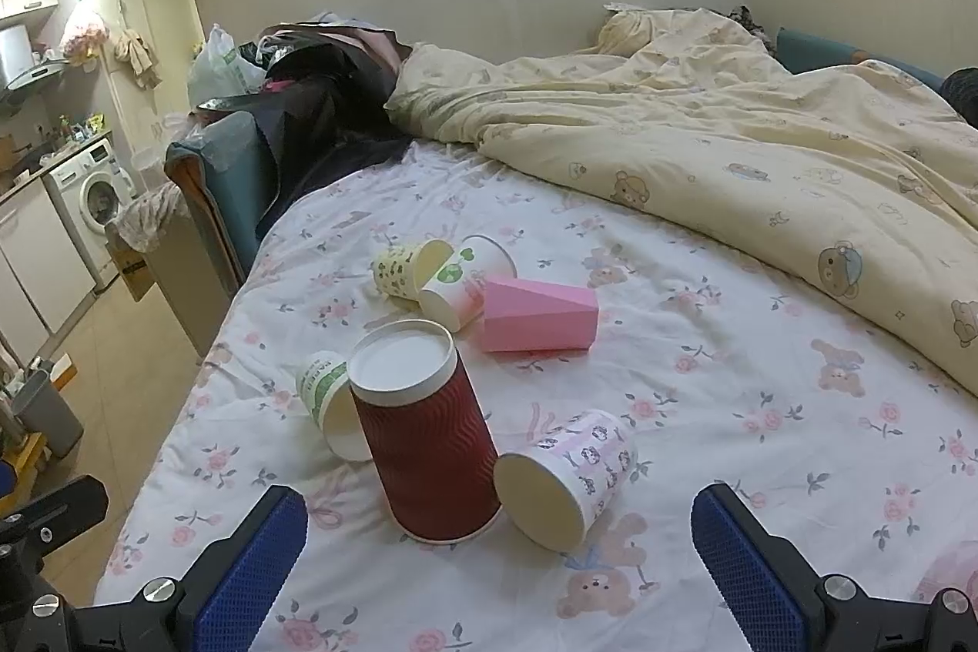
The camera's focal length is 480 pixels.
Query: How long is it, the pink-printed cup seen at [557, 483]? Measure in centimeters. Round it. Digits only.
Result: 9
Query: Tell me how wide the dark red ribbed paper cup seen at [433, 453] is. Measure in centimeters. Round it. Digits only.
Result: 6
Query: Which is the more distant of the pink-printed cup seen at [557, 483] and the cream quilt seen at [849, 178]?
Result: cream quilt
Query: Tell me how far into the scene the dark red ribbed paper cup seen at [433, 453] sits, measured from the camera. Measure in centimeters. Round it. Digits only.
Result: 25
Query: Measure the width of the pink-printed cup seen at [557, 483] from the image. Measure in centimeters. Round it. Digits only.
Result: 5
